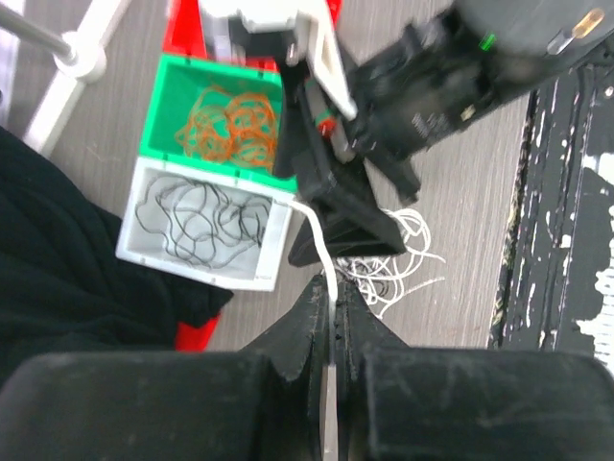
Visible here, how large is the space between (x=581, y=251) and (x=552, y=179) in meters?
0.090

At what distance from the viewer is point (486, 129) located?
0.481 meters

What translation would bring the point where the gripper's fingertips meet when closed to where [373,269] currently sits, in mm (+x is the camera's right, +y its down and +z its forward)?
(75, 29, 359)

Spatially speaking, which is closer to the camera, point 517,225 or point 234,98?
point 517,225

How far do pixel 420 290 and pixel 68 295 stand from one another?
37.0cm

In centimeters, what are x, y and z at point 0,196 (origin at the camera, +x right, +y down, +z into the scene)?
(-31.1, -3.5, 44.1)

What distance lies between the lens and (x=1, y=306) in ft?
0.995

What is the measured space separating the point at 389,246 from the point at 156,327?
377 millimetres

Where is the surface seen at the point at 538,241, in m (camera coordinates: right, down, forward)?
(0.272, 0.013, 0.466)

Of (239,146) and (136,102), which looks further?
(136,102)

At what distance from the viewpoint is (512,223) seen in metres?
0.475

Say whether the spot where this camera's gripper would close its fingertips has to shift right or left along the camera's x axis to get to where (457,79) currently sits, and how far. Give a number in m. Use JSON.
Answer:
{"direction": "right", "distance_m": 0.060}

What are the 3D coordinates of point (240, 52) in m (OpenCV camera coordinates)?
(-0.024, -0.065, 0.153)

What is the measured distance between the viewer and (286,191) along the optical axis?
0.492 metres

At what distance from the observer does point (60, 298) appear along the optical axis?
0.374m

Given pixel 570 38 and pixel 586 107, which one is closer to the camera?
pixel 570 38

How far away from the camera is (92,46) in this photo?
1.871ft

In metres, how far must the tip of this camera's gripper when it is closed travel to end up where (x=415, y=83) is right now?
0.104

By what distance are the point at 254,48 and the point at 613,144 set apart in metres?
0.475

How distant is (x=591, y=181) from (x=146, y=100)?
1.875 feet

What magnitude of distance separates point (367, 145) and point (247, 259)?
0.378 metres

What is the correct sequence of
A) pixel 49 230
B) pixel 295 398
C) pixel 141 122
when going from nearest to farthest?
pixel 295 398, pixel 49 230, pixel 141 122

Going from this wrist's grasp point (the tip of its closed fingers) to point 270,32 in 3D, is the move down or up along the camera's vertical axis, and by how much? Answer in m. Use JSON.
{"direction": "up", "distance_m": 0.088}

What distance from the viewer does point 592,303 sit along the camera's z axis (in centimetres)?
45.0

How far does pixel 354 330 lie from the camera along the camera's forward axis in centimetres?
9.1

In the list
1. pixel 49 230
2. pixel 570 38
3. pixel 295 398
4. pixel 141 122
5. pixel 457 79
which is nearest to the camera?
pixel 295 398

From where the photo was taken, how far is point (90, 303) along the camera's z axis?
409 mm
